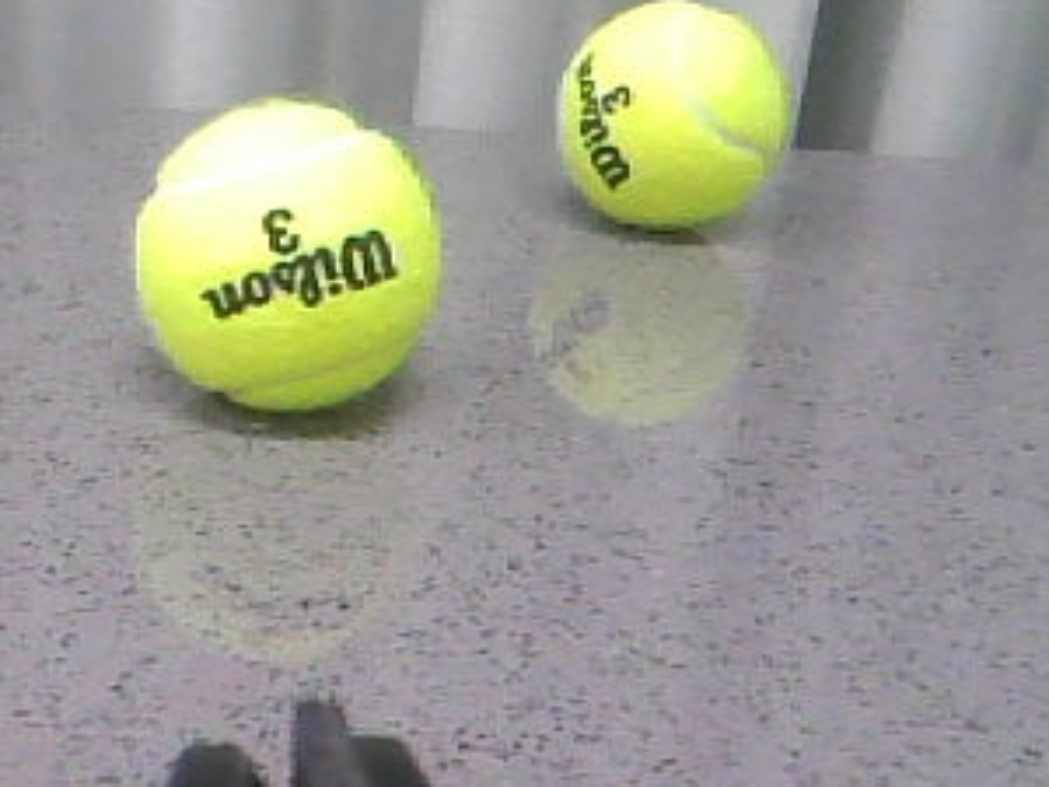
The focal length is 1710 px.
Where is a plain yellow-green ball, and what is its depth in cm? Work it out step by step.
Location: (291, 243)
Edge pixels: (288, 99), (288, 410)
Size in the image = 410 - 99 = 311 px
True size ≈ 6.6 cm
Distance from the camera = focal length * true size / size in the image = 1710 * 6.6 / 311 = 36.3 cm
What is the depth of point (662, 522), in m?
0.34
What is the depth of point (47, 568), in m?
0.31
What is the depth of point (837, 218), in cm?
55.2
